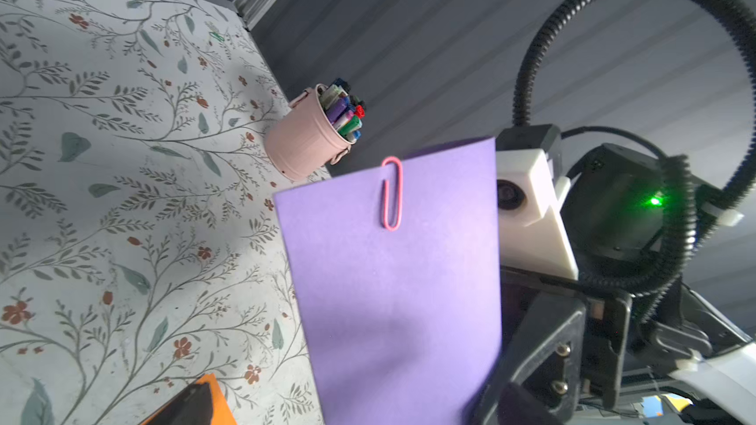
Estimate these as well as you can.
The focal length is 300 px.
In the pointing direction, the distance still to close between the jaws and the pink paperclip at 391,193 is 2.5 cm.
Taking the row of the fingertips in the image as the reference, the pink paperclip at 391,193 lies above it.
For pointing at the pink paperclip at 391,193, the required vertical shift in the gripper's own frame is up.
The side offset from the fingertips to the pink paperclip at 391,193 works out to 1.3 cm to the right.
